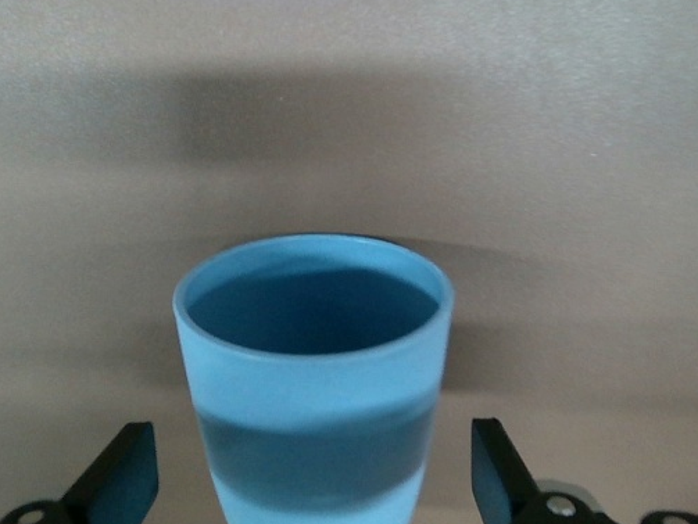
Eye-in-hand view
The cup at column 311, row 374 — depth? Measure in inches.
The range from the camera to the cup at column 311, row 374 is 5.0 inches.
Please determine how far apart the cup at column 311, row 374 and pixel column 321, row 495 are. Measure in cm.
Going straight from the cup at column 311, row 374 to pixel column 321, row 495 covers 3.9 centimeters.
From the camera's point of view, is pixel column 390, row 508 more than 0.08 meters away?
Yes.
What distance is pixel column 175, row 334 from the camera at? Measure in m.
Relative to the camera, pixel column 175, row 334 sits at a depth of 0.203 meters.
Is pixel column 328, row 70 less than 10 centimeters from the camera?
No.
